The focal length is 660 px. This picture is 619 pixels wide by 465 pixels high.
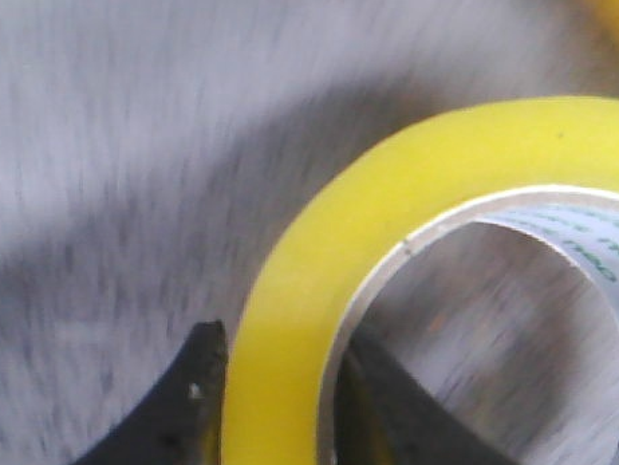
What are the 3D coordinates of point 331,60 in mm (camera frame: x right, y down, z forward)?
(7, -52, 199)

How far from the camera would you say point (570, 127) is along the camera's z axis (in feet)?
0.374

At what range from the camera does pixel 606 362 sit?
19.4cm

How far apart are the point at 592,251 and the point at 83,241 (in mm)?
126

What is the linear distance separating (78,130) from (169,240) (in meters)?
0.039

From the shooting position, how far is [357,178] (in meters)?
0.113

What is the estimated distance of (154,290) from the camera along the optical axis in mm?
181

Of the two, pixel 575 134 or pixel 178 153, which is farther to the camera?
pixel 178 153

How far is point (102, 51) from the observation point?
0.183m

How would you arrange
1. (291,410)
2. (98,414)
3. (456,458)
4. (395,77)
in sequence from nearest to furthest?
(456,458)
(291,410)
(98,414)
(395,77)

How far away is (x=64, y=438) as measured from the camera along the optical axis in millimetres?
171

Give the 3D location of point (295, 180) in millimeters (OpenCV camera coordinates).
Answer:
(-4, -15, 194)

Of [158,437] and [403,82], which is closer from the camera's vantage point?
[158,437]

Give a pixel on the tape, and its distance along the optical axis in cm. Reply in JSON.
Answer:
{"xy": [294, 366], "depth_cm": 10.4}

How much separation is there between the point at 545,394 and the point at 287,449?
0.371 ft

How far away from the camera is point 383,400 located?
8.8 centimetres

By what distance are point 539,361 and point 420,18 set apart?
108 millimetres

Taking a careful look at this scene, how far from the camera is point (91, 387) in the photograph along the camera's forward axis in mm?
173
